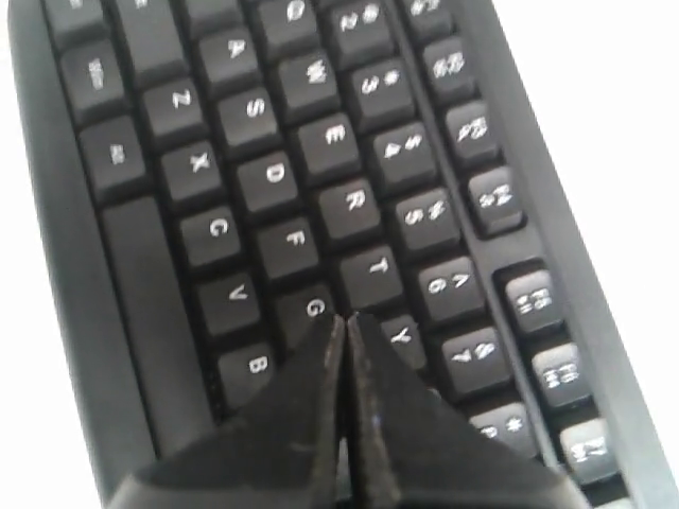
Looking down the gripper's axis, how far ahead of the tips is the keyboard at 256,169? 4.1 cm.
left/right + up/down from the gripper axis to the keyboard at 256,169 Left by 2.4 cm; up by 3.9 cm.
